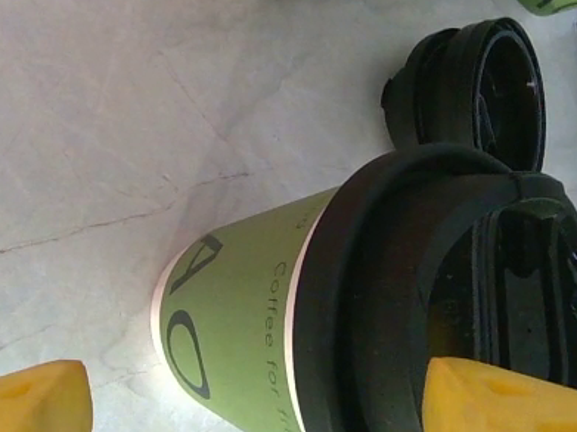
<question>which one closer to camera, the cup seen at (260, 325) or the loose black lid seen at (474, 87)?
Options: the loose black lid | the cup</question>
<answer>the cup</answer>
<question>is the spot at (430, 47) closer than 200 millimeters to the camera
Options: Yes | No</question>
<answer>No</answer>
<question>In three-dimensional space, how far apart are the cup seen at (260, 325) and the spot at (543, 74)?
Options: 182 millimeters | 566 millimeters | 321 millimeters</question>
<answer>321 millimeters</answer>
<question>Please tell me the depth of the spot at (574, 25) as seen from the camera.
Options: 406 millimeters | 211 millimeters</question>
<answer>406 millimeters</answer>
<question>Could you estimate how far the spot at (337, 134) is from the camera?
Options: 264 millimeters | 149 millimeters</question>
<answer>264 millimeters</answer>
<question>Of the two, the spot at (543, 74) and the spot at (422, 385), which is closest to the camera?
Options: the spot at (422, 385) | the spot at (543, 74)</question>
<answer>the spot at (422, 385)</answer>
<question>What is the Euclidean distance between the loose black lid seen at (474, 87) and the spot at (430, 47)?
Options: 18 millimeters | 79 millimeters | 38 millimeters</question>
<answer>38 millimeters</answer>
